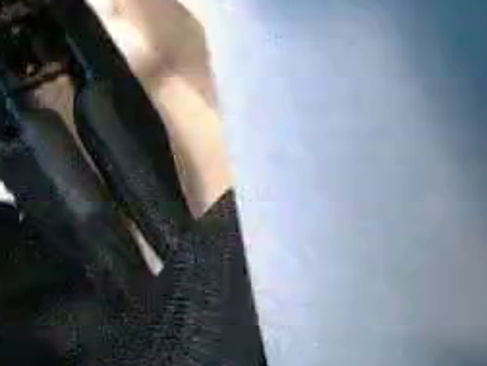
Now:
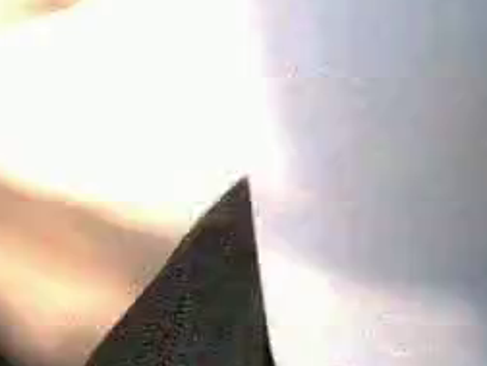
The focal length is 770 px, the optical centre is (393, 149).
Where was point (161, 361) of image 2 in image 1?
on the gripper
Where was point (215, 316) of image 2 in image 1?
on the gripper
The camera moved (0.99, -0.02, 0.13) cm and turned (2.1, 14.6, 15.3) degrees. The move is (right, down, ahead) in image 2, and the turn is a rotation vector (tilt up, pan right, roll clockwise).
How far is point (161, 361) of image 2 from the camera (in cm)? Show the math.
Match in image 1: it moves with the camera, so can't triangulate
Depth by eye ≈ 6.7 cm
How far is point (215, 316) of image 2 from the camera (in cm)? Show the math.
Match in image 1: it moves with the camera, so can't triangulate
Depth by eye ≈ 7.3 cm
